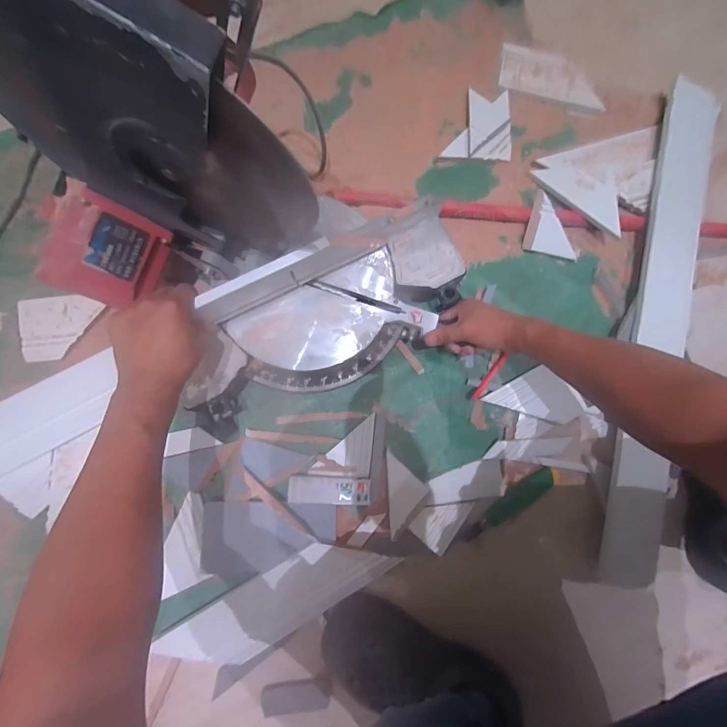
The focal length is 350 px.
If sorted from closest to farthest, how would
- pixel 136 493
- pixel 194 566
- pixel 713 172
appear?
1. pixel 136 493
2. pixel 194 566
3. pixel 713 172

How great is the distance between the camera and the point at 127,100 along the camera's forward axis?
8.35 inches

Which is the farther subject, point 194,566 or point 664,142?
point 664,142

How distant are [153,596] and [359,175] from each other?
2.107 ft

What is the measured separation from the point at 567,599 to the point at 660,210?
2.188 feet

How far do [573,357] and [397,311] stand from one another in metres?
0.234

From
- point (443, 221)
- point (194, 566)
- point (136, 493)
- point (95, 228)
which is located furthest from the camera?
point (443, 221)

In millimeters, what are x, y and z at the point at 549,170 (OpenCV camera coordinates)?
(327, -338, 613)

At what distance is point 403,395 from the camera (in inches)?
22.62

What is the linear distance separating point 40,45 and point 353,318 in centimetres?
37.0

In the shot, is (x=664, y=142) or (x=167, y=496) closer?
(x=167, y=496)

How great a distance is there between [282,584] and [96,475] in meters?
0.332

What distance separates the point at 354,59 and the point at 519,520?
0.850m

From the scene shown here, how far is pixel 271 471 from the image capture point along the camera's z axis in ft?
1.790

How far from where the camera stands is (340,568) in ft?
1.707

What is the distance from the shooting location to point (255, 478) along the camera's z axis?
0.538m

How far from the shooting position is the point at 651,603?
1.816 feet

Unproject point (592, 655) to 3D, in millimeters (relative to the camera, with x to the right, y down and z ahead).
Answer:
(358, 457, 548)

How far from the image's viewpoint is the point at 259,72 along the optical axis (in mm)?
548

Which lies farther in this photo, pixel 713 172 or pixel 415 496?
pixel 713 172

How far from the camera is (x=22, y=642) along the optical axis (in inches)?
8.57

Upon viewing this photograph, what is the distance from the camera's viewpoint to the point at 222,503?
0.534m

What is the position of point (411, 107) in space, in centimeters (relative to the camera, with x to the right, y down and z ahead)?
(8.7, -46.5, 63.6)
